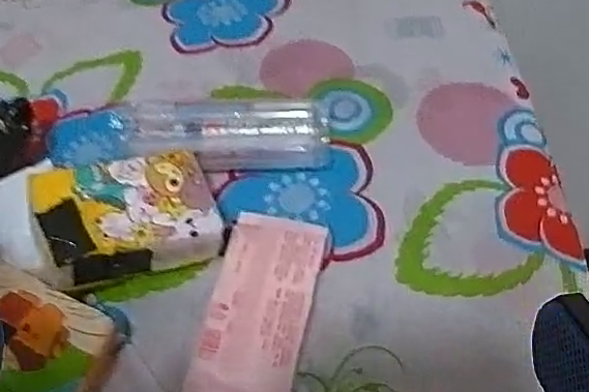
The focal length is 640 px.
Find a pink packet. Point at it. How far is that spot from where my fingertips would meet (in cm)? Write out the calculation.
Where the fingertips would meet: at (272, 292), depth ≈ 12.9 cm
Pink packet: at (263, 329), depth ≈ 23.1 cm
Ahead = object depth − fingertip depth = 23.1 − 12.9 = 10.2 cm
Right of the fingertips ≈ -0.3 cm
Down from the fingertips ≈ 4.4 cm
Distance = √(ahead² + right² + down²) = √(10.2² + (-0.3)² + 4.4²) = 11.1 cm
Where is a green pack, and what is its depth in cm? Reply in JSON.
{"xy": [35, 381], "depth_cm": 19.6}
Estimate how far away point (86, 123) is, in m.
0.35
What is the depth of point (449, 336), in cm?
22.8
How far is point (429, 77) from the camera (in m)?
0.35
